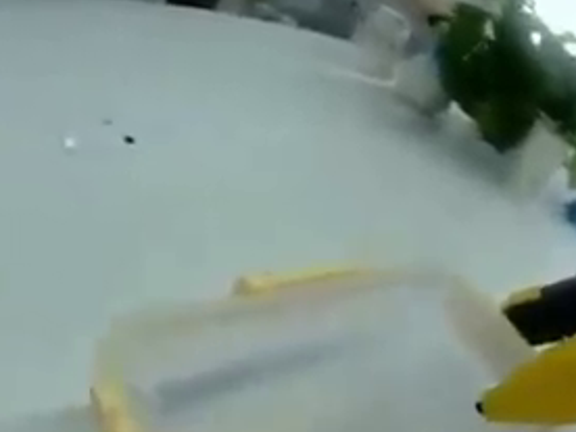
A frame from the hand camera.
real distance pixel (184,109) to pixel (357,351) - 12.1 inches
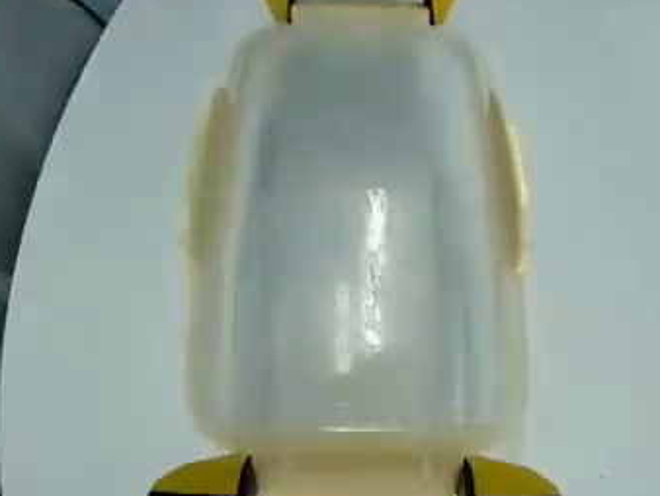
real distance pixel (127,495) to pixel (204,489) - 5.8 inches
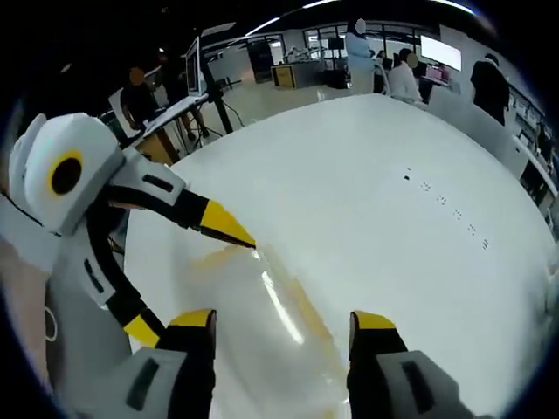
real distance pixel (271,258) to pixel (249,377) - 6.2 inches
